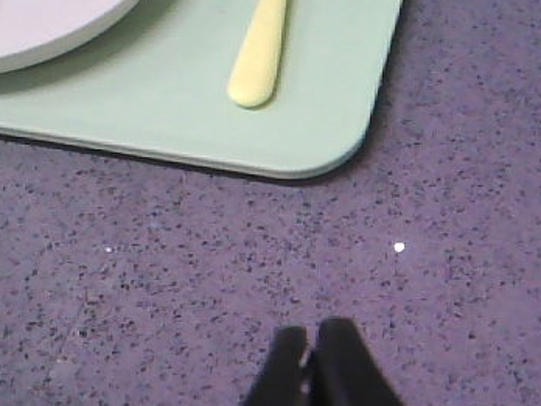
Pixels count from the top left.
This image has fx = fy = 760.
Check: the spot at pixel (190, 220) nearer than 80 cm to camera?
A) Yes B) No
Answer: A) Yes
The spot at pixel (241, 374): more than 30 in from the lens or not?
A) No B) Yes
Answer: A) No
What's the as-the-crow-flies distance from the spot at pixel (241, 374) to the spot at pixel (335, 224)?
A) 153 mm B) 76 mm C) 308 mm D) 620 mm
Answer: B) 76 mm
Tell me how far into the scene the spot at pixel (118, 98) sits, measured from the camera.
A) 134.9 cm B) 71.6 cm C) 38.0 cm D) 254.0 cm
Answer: C) 38.0 cm
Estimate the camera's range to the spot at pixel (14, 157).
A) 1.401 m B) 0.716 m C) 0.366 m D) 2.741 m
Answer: C) 0.366 m
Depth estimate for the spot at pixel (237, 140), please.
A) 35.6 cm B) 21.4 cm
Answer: A) 35.6 cm
